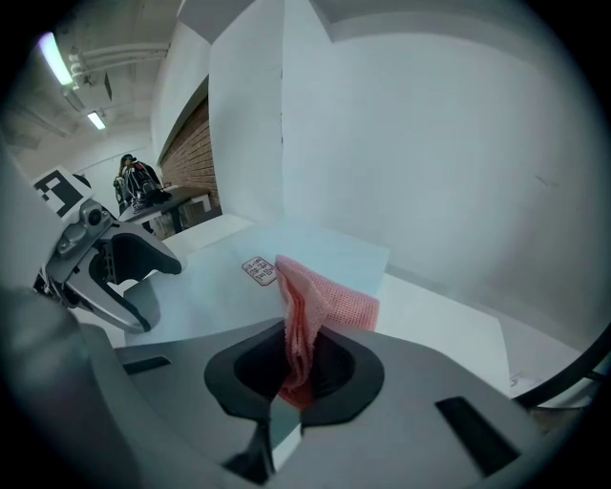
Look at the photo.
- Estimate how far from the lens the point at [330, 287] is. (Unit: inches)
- 4.9in
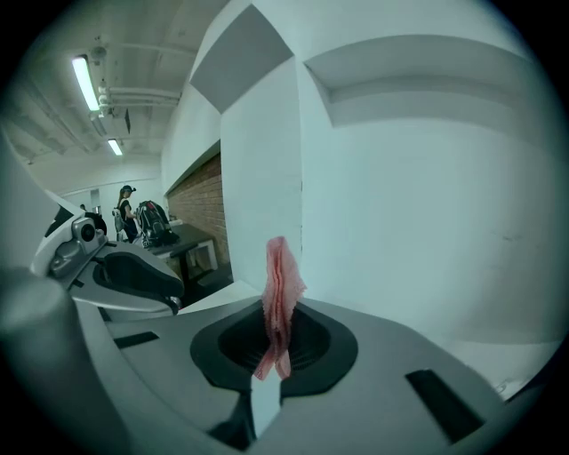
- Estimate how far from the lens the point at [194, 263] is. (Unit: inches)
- 75.2in
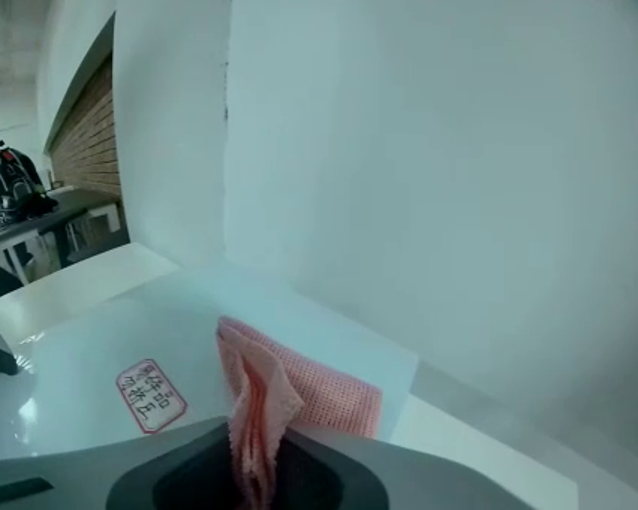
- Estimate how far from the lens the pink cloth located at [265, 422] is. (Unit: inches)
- 3.2in
